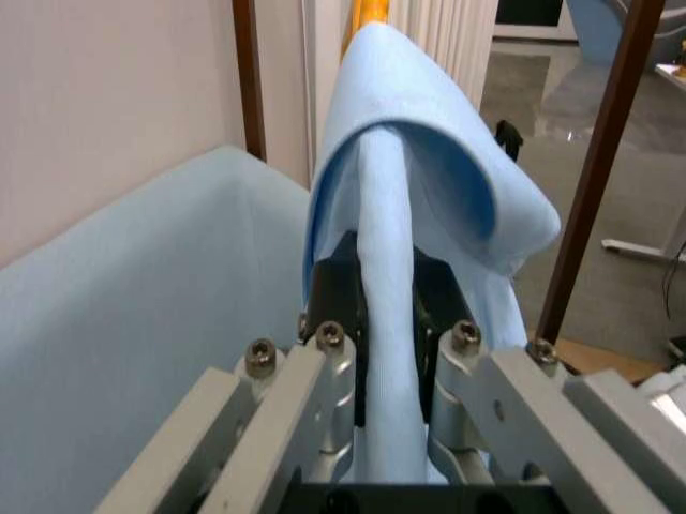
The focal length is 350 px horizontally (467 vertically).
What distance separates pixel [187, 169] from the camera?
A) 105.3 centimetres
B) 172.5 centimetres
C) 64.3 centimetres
C
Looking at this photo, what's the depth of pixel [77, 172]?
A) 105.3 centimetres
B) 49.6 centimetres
B
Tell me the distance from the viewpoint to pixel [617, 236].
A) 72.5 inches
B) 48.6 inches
A
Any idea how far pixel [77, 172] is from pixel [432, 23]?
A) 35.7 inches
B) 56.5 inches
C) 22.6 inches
A
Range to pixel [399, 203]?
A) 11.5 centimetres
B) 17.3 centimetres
A
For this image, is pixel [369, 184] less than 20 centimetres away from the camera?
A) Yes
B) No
A
